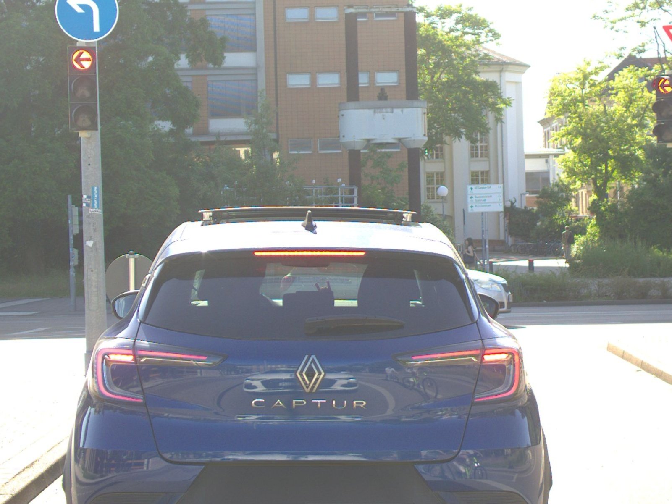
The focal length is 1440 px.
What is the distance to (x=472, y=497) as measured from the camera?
4.86 meters

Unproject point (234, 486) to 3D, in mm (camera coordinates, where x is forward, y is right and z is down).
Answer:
(4937, -347, 797)

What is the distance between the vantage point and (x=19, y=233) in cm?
5212

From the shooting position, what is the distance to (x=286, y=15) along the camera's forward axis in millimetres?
79433

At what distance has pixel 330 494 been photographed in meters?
4.89

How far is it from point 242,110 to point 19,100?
29.5m

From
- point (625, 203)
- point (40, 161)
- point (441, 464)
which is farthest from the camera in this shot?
point (625, 203)

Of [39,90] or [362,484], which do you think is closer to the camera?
[362,484]

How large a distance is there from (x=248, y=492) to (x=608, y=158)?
238ft

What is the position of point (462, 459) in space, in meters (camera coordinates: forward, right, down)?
(4.87, 0.43, 0.70)

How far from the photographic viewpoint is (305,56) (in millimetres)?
79450

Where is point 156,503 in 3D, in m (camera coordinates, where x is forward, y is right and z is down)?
(4.87, -0.61, 0.84)

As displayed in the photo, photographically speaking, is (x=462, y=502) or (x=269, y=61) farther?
(x=269, y=61)

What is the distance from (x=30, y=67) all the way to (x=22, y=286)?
7743 millimetres

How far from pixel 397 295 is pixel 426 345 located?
199mm

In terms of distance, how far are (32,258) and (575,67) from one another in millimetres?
33905

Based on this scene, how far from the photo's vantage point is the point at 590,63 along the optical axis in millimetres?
79451

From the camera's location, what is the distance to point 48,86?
51367 millimetres

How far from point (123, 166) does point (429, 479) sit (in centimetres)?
4868

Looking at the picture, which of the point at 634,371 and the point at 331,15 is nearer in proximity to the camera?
the point at 634,371

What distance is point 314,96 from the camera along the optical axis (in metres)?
79.5

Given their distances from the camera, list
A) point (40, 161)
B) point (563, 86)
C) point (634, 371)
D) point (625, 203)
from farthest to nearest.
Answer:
point (563, 86) → point (625, 203) → point (40, 161) → point (634, 371)

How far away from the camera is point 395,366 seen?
489 cm
